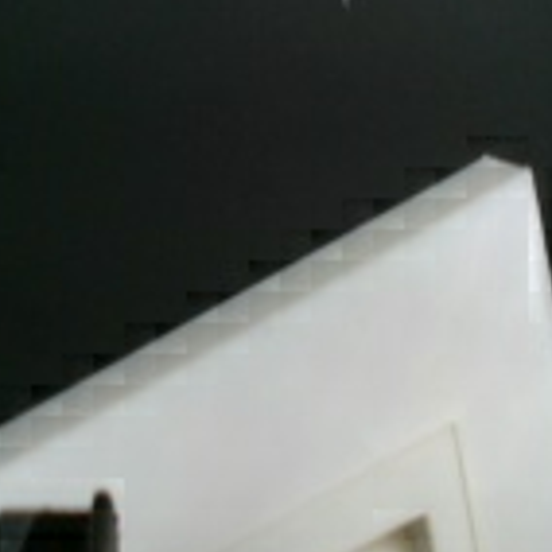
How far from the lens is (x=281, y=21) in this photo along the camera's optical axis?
13.4 centimetres

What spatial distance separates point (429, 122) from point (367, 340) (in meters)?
0.04

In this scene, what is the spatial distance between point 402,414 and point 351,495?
0.041 feet

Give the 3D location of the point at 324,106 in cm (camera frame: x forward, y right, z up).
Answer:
(13.5, 1.1, 2.1)

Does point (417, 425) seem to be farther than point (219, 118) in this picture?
No

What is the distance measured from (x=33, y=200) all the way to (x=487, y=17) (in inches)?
4.05

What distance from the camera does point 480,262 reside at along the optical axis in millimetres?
107

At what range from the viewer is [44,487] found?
0.12m

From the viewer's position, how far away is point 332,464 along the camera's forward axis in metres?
0.11

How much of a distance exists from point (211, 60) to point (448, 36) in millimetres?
52

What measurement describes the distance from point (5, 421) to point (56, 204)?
0.100 feet

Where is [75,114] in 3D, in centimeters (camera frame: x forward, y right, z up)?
(13.8, -4.4, 2.0)

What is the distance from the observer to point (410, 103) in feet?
0.44

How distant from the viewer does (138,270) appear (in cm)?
14.0

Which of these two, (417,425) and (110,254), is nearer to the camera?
(417,425)

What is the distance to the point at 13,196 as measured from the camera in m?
0.14

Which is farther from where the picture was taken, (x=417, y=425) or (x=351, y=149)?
(x=351, y=149)

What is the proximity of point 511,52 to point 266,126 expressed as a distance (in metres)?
0.06

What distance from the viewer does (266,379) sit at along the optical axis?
11.1 cm

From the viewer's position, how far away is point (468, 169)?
132 mm

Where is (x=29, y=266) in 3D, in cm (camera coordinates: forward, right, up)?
(14.1, -5.5, 0.1)
